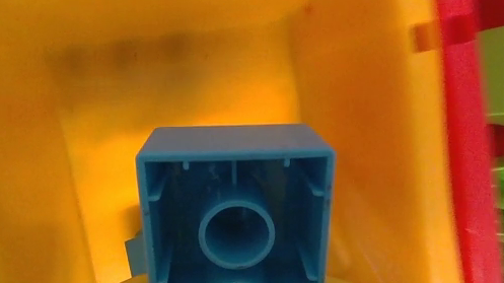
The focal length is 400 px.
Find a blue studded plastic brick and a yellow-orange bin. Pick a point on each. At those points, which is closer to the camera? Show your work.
Blue studded plastic brick: pixel (235, 197), depth ≈ 6.5 cm
Yellow-orange bin: pixel (55, 44), depth ≈ 13.8 cm
Compare the depths: 6.5 < 13.8
Closer: blue studded plastic brick
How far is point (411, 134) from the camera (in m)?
0.100
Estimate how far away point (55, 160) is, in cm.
13.8
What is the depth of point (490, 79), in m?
0.142
